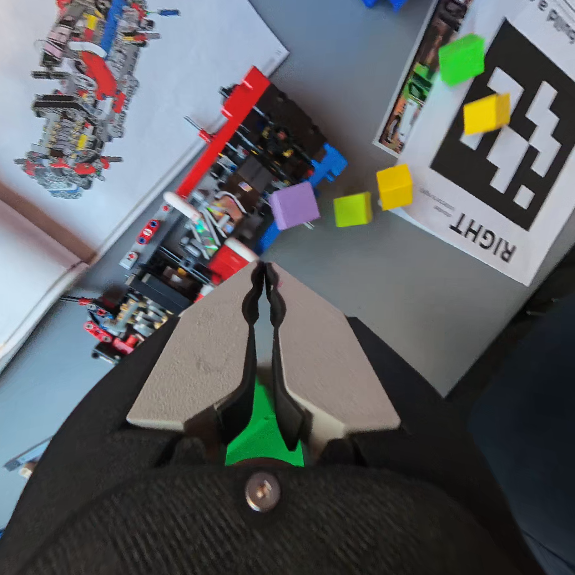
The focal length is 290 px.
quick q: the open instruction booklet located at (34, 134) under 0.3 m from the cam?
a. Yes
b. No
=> a
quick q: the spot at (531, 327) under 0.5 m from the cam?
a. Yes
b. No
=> a
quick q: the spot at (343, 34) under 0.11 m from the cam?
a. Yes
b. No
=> b
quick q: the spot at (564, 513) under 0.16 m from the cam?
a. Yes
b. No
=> b
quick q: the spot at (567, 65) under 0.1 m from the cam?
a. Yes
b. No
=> b
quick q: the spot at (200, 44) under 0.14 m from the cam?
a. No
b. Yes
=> a
